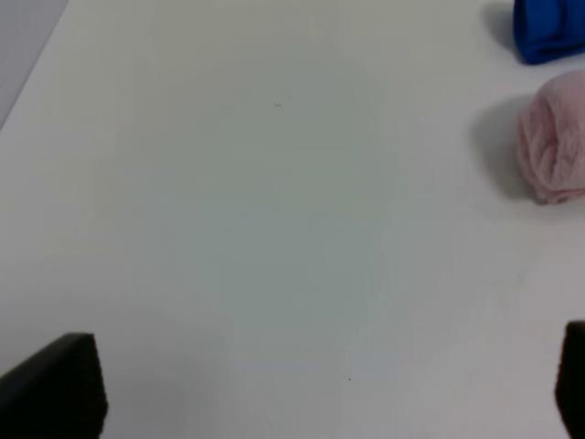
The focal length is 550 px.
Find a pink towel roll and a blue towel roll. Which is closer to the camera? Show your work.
Pink towel roll: at (551, 123), depth ≈ 40.1 cm
Blue towel roll: at (549, 26), depth ≈ 49.5 cm
Comparison: 40.1 < 49.5
Closer: pink towel roll
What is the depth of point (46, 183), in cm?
44.3
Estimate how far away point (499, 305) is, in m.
0.39
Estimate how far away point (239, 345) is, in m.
0.37
